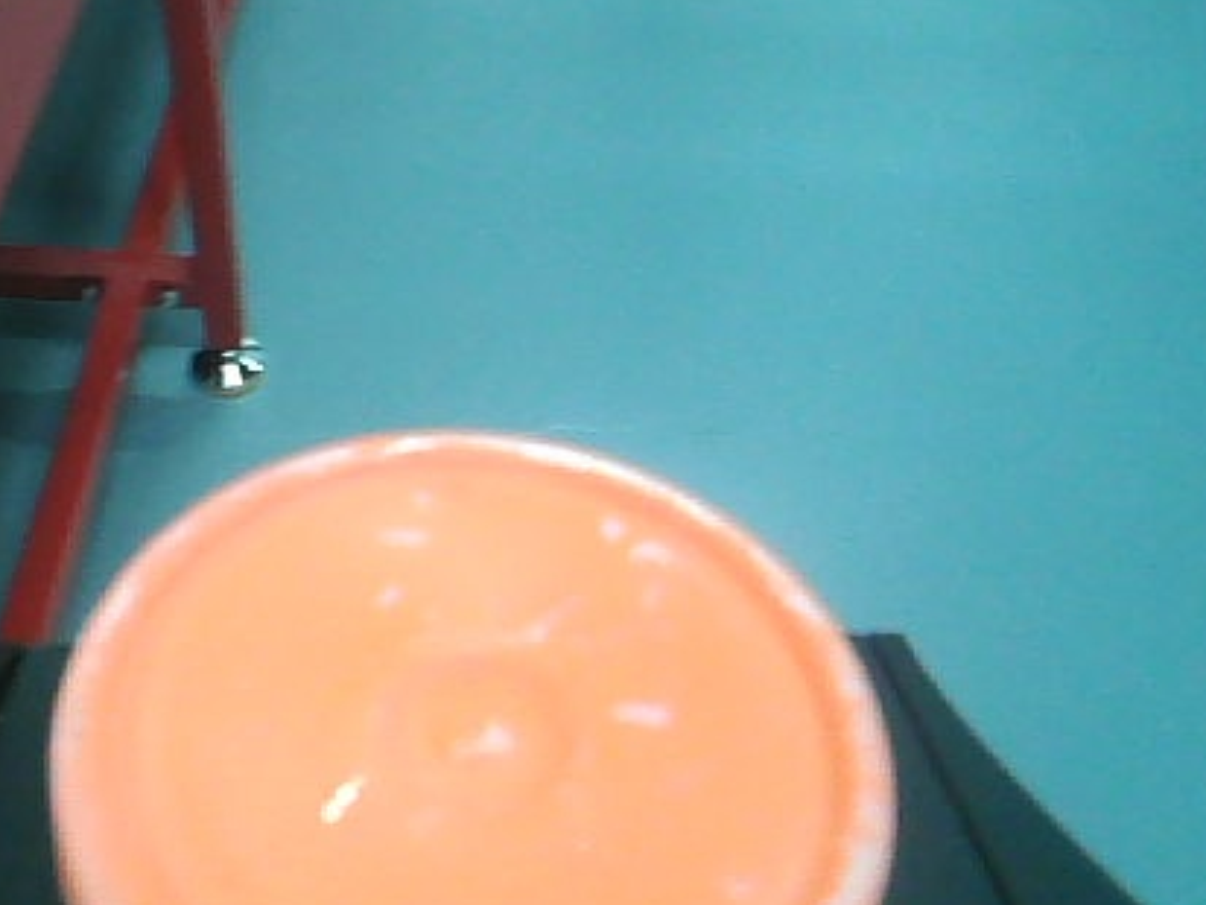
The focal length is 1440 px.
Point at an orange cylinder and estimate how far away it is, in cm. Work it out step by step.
Pixel: (468, 737)
Edges: (54, 760), (889, 760)
Apparent span = 889 − 54 = 835 px
Real span ≈ 5.3 cm
Distance = focal length × real span / apparent span = 1440 × 5.3 / 835 = 9.1 cm
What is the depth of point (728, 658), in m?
0.099
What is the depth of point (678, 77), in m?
1.897
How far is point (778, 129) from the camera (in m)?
1.826
